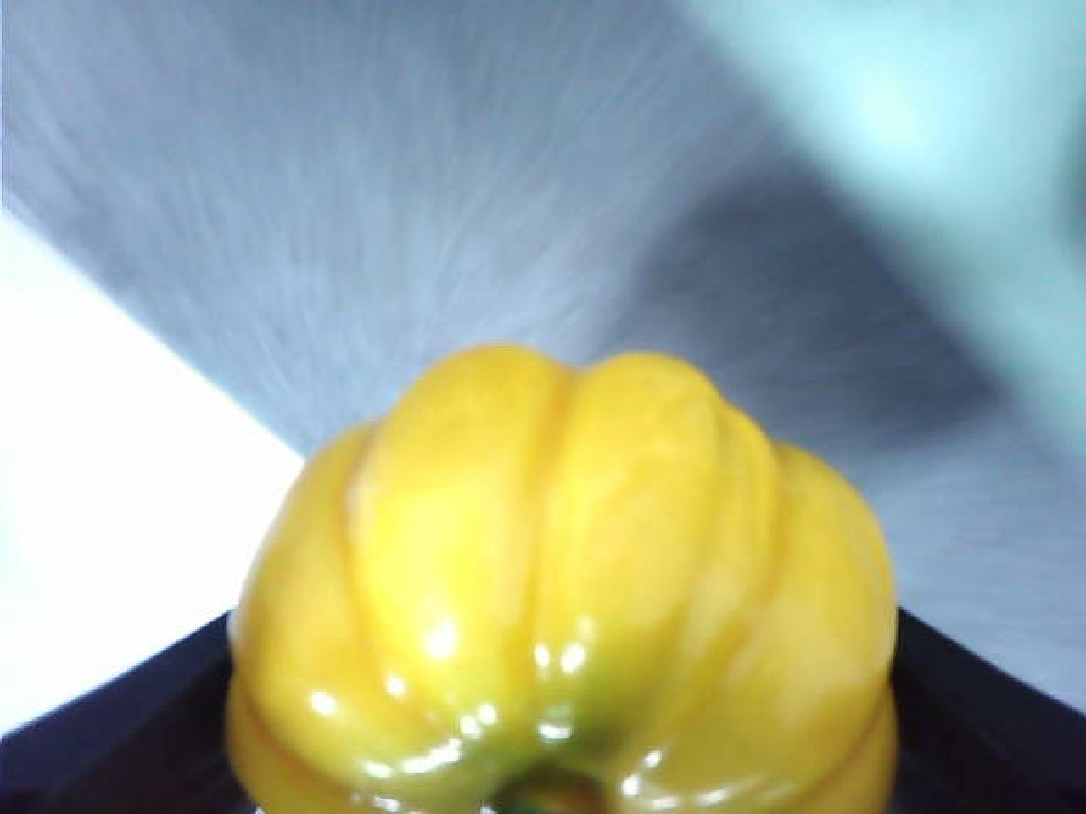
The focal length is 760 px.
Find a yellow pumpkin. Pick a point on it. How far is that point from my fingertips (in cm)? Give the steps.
Where the fingertips would meet: at (562, 588), depth ≈ 12.3 cm
Yellow pumpkin: at (552, 589), depth ≈ 7.2 cm
Forward = object depth - fingertip depth = 7.2 - 12.3 = -5.1 cm
Right of the fingertips ≈ -0.1 cm
Down from the fingertips ≈ -1.2 cm
Total distance = sqrt(forward^2 + right^2 + down^2) = sqrt((-5.1)^2 + (-0.1)^2 + (-1.2)^2) = 5.2 cm
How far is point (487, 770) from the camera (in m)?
0.069
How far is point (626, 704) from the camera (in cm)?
6.9
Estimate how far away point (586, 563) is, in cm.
7.2
